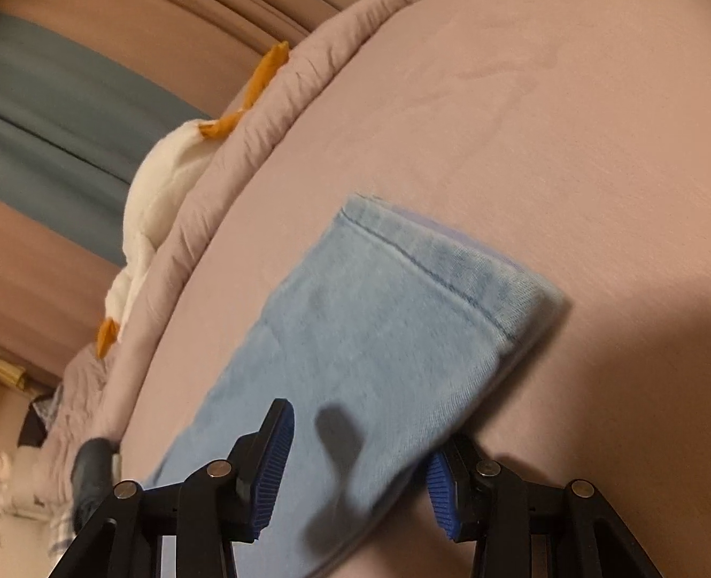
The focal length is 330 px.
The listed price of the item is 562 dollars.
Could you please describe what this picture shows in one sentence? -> A black two-fingered gripper is positioned over a folded light blue denim item on a pink fabric surface, with a white and orange plush-like object and curtains in the background.
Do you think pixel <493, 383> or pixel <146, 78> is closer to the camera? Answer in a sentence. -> Of pixel <493, 383> and pixel <146, 78>, the one in front from the camera's view is pixel <493, 383>.
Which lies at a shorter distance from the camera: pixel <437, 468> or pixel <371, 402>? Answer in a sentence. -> Looking at pixel <437, 468> and pixel <371, 402>, what sits nearer the lens is pixel <437, 468>.
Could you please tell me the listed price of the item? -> 562 dollars
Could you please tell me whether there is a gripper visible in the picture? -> Yes, a gripper is visible.
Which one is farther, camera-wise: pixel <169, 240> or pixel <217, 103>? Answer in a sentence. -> In this photo, of pixel <169, 240> and pixel <217, 103>, the more distant one is pixel <217, 103>.
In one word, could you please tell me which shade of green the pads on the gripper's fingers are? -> Blue
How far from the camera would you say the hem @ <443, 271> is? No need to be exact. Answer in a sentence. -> Relative to the camera, the hem @ <443, 271> sits at a depth of 11 cm.
